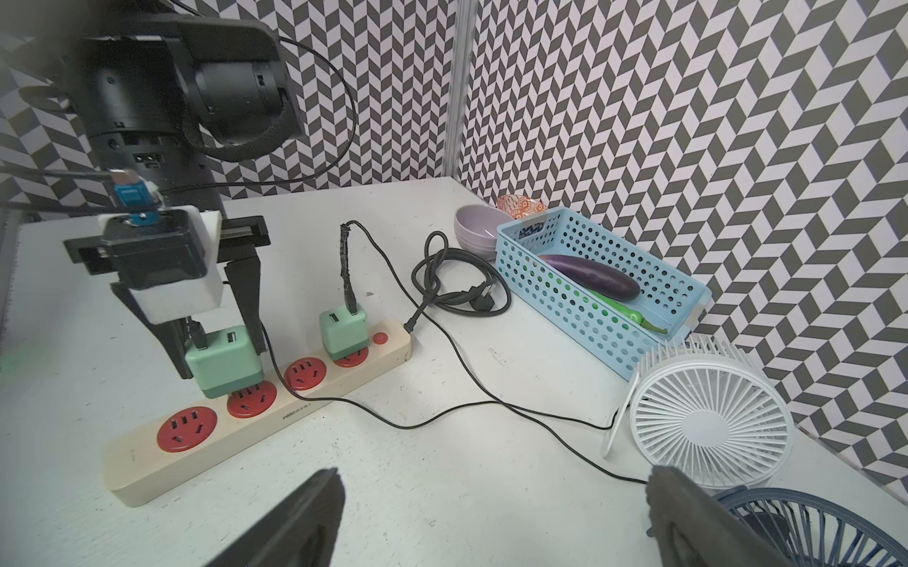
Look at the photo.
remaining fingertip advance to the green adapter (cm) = 14.0
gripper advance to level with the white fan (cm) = 15.5
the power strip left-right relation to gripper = left
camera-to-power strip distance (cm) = 23.5
